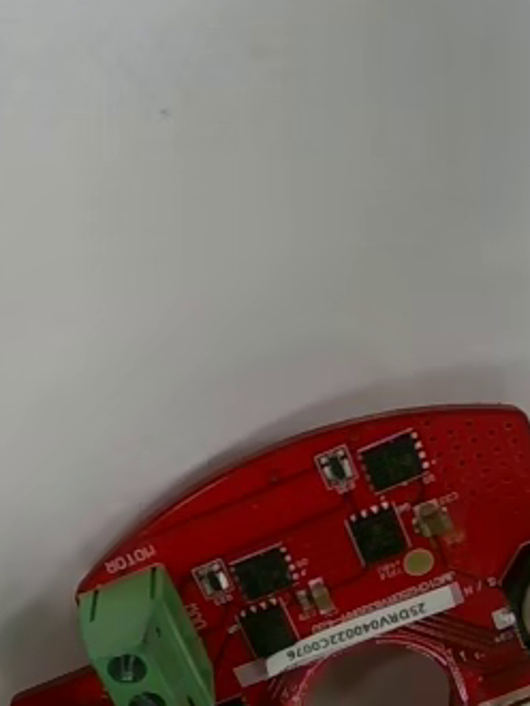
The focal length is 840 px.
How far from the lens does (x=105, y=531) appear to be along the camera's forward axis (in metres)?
0.10

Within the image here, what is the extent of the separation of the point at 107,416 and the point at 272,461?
20 mm

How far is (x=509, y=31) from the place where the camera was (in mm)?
94

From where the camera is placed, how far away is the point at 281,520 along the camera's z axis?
0.10 meters

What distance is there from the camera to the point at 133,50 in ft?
0.28

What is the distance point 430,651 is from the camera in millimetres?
107

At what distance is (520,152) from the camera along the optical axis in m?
0.10

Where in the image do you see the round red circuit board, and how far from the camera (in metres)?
[387, 692], 0.109 metres

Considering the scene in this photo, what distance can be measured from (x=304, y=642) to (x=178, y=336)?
4.1 centimetres

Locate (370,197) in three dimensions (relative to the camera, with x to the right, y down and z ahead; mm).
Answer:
(11, -17, 95)

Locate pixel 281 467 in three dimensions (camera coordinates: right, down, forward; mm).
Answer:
(2, 13, 99)

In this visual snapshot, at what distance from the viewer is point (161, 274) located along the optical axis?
91 mm

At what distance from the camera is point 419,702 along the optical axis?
0.361 feet

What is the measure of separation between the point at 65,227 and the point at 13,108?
0.01m

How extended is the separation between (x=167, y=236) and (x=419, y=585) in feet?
0.17
